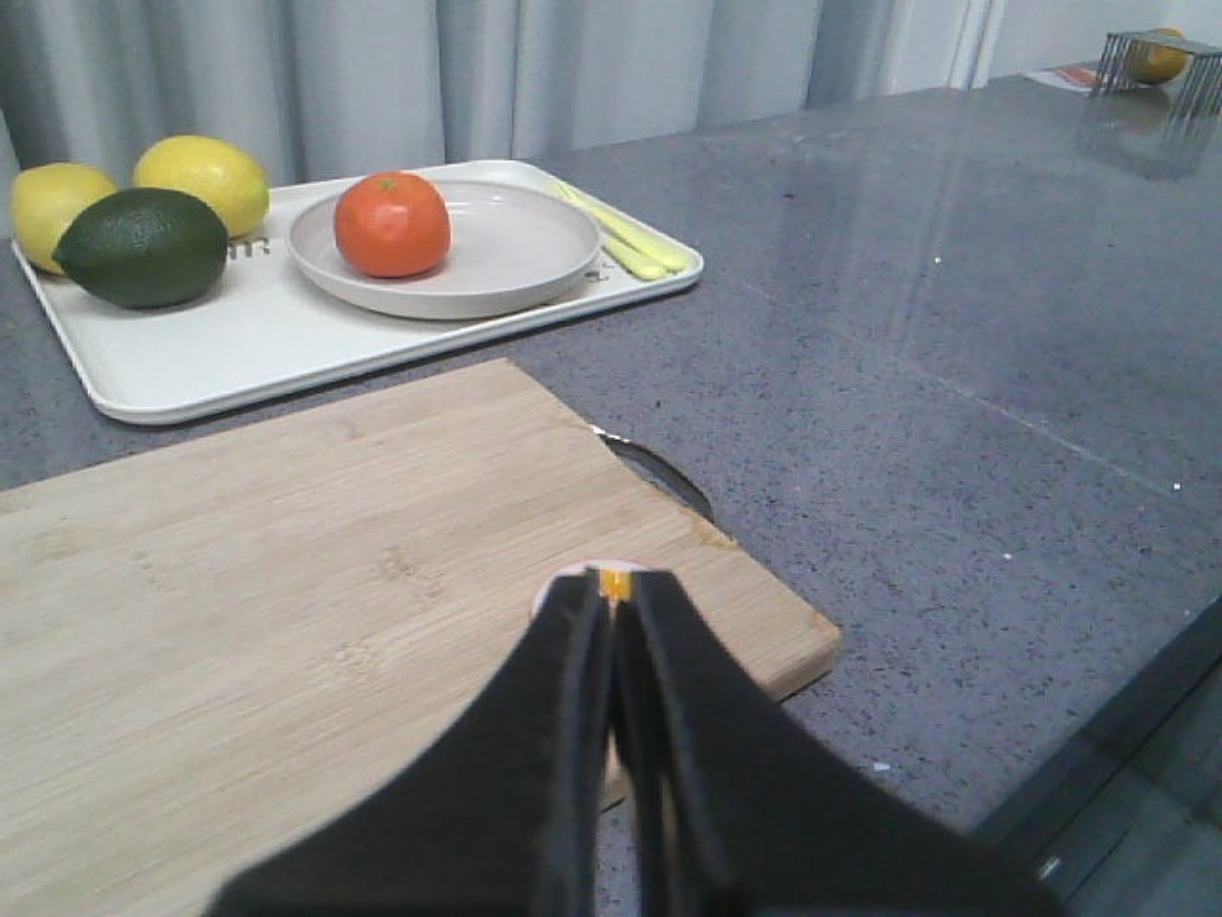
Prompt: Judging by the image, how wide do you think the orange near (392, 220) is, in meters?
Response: ~0.068 meters

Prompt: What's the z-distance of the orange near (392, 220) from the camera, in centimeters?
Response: ~56.0 centimeters

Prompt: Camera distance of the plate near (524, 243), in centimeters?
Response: ~66.5 centimeters

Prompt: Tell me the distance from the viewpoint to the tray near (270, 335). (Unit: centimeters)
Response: ~52.8 centimeters

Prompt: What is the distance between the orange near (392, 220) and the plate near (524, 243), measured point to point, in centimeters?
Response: ~12.5 centimeters

